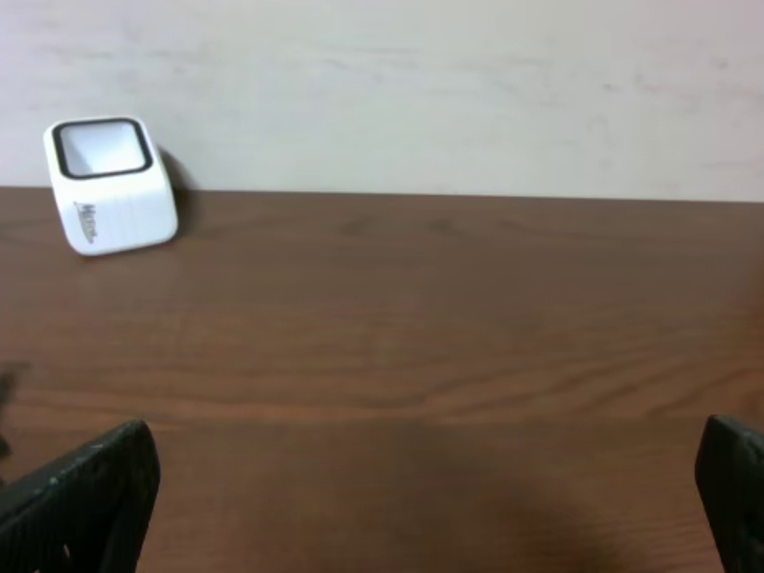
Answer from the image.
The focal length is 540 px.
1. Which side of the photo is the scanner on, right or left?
left
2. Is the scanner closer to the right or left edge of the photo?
left
